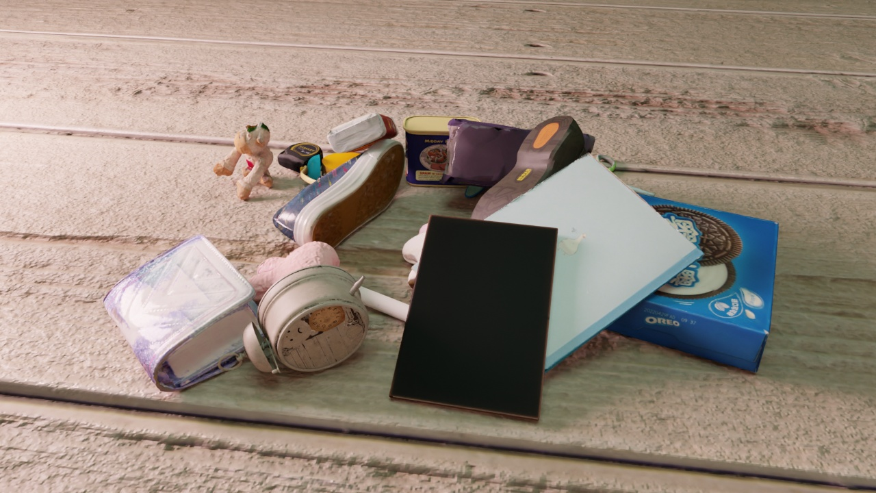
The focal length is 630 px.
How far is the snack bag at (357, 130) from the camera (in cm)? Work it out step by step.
Edges: (330, 145), (392, 120)
Physical span ≈ 10.1 cm
Span in the image = √((392 - 330)² + (145 - 120)²) = 67 px
Distance = focal length × physical span / span in the image = 630 × 10.1 / 67 = 95.0 cm
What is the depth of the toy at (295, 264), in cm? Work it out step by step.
Edges: (251, 284), (334, 249)
Physical span ≈ 10.4 cm
Span in the image = √((334 - 251)² + (284 - 249)²) = 90 px
Distance = focal length × physical span / span in the image = 630 × 10.4 / 90 = 72.8 cm
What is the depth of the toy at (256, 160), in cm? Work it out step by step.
Edges: (247, 125), (247, 199)
Physical span ≈ 10.9 cm
Span in the image = 199 - 125 = 74 px
Distance = focal length × physical span / span in the image = 630 × 10.9 / 74 = 92.8 cm
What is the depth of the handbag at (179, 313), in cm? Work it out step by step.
Edges: (154, 258), (227, 371)
Physical span ≈ 14.0 cm
Span in the image = √((227 - 154)² + (371 - 258)²) = 135 px
Distance = focal length × physical span / span in the image = 630 × 14.0 / 135 = 65.3 cm
